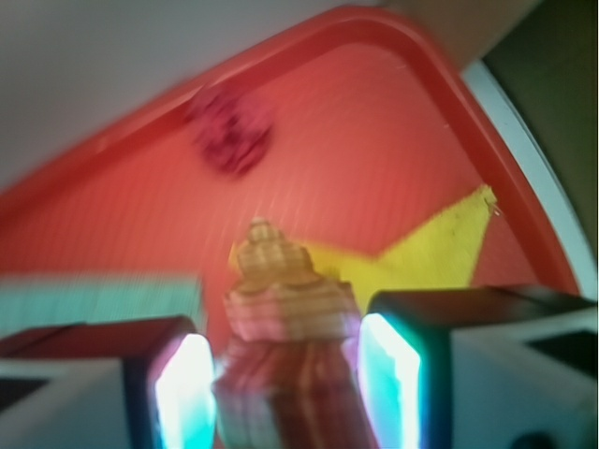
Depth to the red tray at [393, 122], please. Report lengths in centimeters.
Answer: 20.5
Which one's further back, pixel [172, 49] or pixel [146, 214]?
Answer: pixel [146, 214]
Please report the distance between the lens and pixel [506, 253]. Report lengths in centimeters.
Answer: 20.2
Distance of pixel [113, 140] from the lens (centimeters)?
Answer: 18.7
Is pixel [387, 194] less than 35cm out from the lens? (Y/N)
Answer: Y
